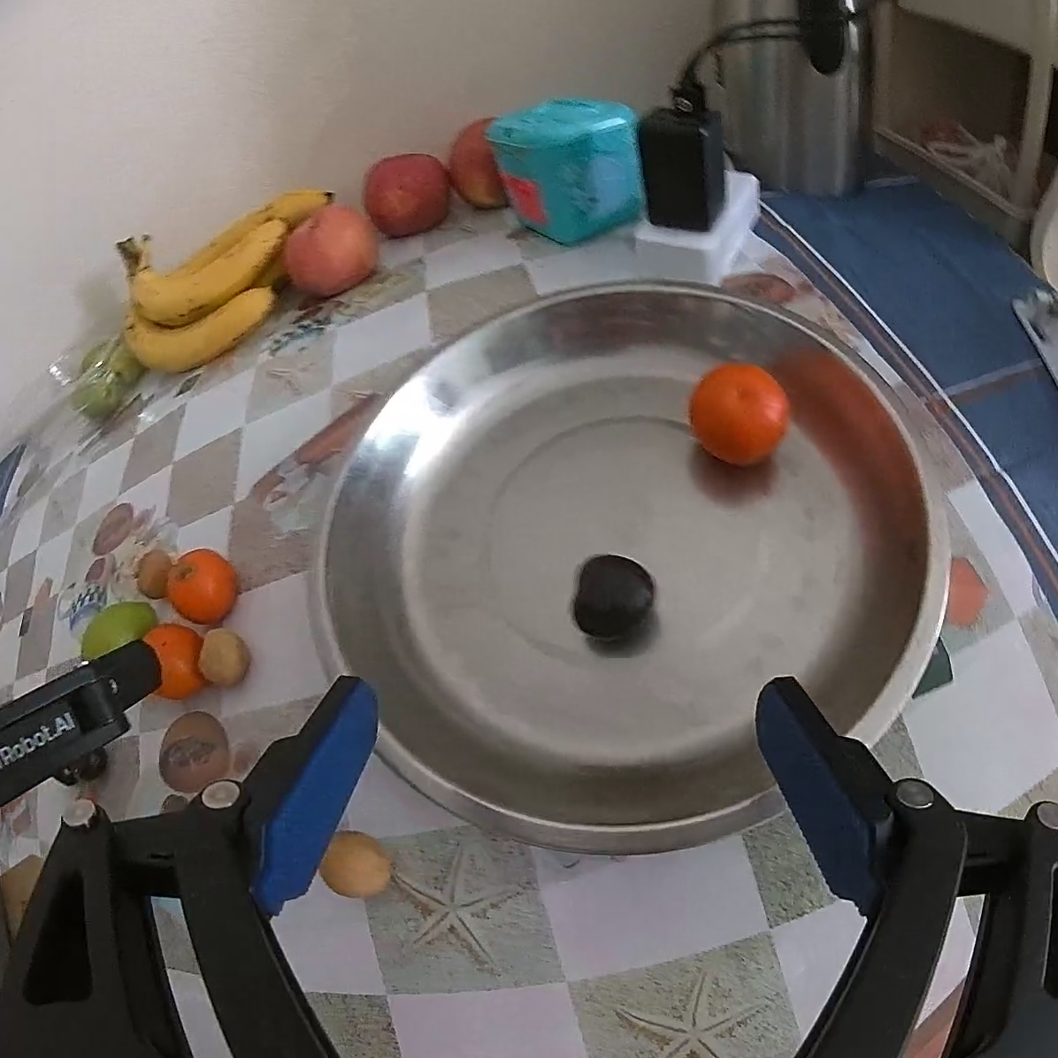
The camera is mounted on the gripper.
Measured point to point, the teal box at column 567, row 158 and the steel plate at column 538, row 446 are 19 cm apart.
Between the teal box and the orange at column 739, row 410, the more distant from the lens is the teal box.
